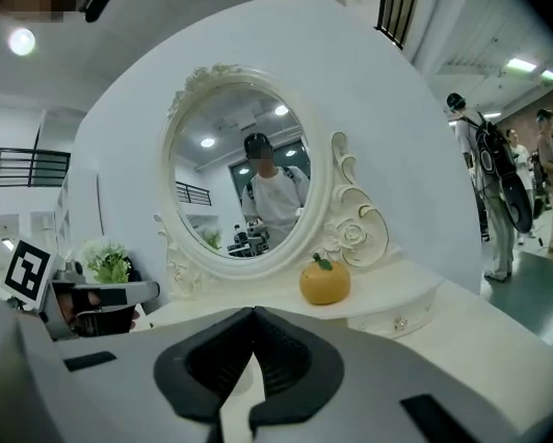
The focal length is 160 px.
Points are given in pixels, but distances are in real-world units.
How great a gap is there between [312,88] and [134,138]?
0.903m

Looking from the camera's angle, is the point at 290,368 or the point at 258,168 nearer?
the point at 290,368

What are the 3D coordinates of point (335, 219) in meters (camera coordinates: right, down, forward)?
(0.131, -0.004, 0.344)

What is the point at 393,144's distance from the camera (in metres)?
0.330

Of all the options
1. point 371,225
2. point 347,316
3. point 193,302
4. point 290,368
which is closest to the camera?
point 290,368

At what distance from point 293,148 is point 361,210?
22.9 cm

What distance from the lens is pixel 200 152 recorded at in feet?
1.536

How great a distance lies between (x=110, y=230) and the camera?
2.370ft

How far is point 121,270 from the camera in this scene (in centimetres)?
26.2

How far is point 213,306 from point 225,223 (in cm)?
24.4

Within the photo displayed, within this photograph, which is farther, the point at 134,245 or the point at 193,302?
the point at 134,245

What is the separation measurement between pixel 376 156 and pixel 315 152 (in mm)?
150

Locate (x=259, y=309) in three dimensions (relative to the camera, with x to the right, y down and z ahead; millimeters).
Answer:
(-11, 60, 97)

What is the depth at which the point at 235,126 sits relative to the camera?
1.444 ft

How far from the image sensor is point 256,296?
1.250 feet

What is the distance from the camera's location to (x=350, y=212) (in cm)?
34.0

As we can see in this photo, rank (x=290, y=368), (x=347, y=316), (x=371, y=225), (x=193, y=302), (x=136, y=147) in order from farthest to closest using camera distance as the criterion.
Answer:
(x=136, y=147), (x=193, y=302), (x=371, y=225), (x=347, y=316), (x=290, y=368)

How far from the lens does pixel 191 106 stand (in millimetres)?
437

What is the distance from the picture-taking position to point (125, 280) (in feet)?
0.884

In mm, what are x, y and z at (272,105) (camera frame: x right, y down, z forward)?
(-3, -339, 404)

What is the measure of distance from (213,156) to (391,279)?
57.0cm

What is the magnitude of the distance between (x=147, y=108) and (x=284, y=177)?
85.8 cm
